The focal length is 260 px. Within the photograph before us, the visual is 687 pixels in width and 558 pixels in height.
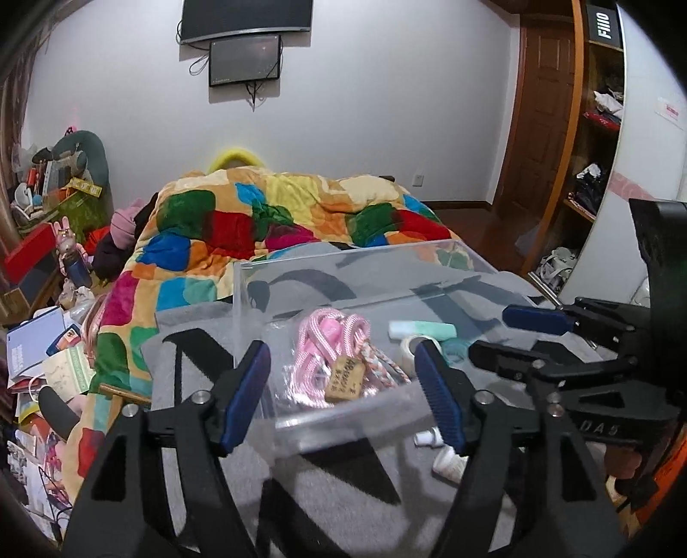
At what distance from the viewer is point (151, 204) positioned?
25.59 inches

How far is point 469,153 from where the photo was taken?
188.0 cm

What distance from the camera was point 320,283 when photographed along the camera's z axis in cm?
26.6

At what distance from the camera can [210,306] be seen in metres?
0.425

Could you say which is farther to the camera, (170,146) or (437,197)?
(437,197)

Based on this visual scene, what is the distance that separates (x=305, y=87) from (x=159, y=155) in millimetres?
960

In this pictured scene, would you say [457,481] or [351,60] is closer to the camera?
[457,481]

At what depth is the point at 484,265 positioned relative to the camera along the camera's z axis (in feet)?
0.847

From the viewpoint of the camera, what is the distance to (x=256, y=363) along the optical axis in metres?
0.097

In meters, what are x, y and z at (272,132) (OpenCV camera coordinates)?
(-0.426, -0.867, 1.368)

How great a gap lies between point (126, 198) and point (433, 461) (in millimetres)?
1902

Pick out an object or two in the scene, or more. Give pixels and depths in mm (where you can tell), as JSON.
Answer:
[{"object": "wooden tag", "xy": [344, 380], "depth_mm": 176}, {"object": "white tube", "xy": [447, 462], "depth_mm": 136}, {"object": "colourful patchwork quilt", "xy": [275, 219], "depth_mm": 709}, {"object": "wooden wardrobe", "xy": [570, 142]}, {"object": "clear plastic box", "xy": [253, 309]}, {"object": "white tape roll", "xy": [408, 346], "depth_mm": 222}]

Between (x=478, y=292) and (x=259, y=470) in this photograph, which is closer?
(x=259, y=470)

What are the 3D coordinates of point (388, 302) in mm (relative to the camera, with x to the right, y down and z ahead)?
(53, 30, 311)

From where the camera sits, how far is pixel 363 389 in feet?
0.586

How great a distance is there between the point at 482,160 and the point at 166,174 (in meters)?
2.465

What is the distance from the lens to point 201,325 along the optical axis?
0.857 feet

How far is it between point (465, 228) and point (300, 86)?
1.565 metres
